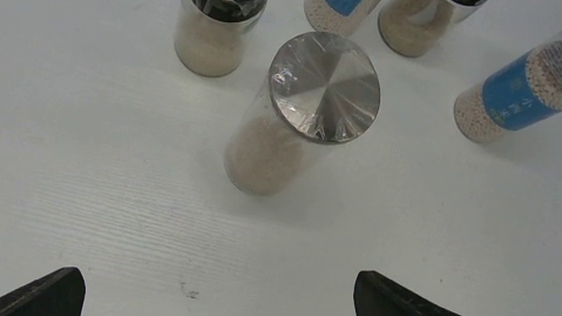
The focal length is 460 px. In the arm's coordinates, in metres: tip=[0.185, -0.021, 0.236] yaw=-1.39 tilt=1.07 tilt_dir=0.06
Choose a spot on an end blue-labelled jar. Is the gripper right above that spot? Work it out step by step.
End blue-labelled jar: pixel (541, 82)
Where the gripper would land: (166, 295)
Offset right in the picture: about 0.284 m
Offset up in the picture: about 0.168 m
Picture right, in the arm's axes = (cos(yaw), sin(yaw)) = (cos(-1.39), sin(-1.39)) = (0.180, -0.984)
Picture up, in the arm's axes = (-sin(yaw), cos(yaw)) = (0.984, 0.180)
Move = offset right * picture right + offset up * picture up = 0.284 * (0.180, -0.984) + 0.168 * (0.984, 0.180) = (0.216, -0.249) m
Target = tip + move = (0.185, -0.021) + (0.216, -0.249) = (0.401, -0.270) m
Length of the move = sqrt(0.216^2 + (-0.249)^2) = 0.330 m
Lined up (within 0.02 m)? 0.330 >= 0.02, so no
